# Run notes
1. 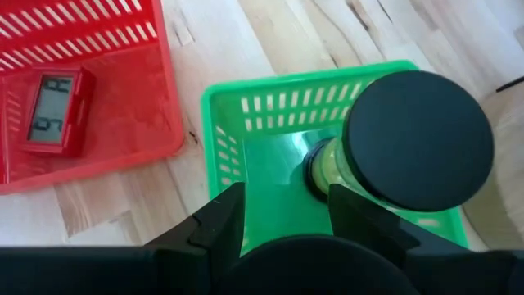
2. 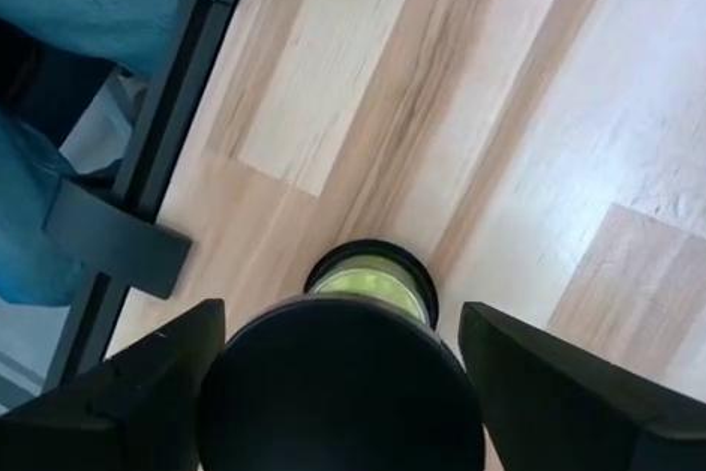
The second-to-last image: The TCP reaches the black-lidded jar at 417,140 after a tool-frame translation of 3.6 centimetres right, 3.0 centimetres up and 2.0 centimetres back.
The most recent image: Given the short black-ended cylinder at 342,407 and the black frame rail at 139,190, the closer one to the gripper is the short black-ended cylinder.
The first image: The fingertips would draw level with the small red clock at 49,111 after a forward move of 8.1 centimetres.
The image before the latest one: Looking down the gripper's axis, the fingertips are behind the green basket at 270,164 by 7.1 centimetres.
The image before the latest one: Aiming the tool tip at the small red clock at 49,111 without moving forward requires 15.6 centimetres left and 1.7 centimetres up.
